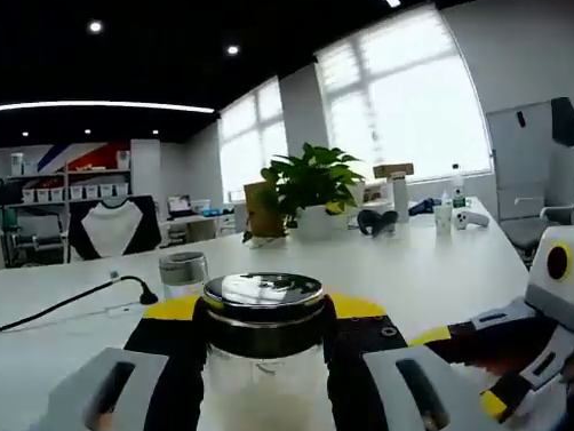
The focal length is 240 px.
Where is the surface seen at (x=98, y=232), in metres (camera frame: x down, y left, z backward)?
(0.104, 0.849, -0.849)

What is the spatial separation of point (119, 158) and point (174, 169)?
1321mm

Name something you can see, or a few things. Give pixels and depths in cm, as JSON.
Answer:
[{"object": "seasoning bottle", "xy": [261, 370], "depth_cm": 8.0}]

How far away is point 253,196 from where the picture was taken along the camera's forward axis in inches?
42.19

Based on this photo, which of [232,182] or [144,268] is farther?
[232,182]

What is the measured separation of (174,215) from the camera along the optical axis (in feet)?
9.96

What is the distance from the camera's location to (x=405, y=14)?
64.34 inches

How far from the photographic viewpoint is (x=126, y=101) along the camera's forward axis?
265.9 cm

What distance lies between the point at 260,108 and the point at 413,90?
2326 mm

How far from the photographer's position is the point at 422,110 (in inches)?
73.36

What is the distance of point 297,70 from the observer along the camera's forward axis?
2.75 meters

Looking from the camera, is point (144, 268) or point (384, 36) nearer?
point (144, 268)

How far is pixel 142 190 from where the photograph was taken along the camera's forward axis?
14.213 ft

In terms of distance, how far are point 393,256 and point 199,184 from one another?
5.01m

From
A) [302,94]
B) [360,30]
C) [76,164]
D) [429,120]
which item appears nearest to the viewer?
[429,120]

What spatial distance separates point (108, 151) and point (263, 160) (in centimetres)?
345.4

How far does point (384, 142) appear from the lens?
221.1 centimetres

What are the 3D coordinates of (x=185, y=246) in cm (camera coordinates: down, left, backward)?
(14.5, 44.5, -99.6)
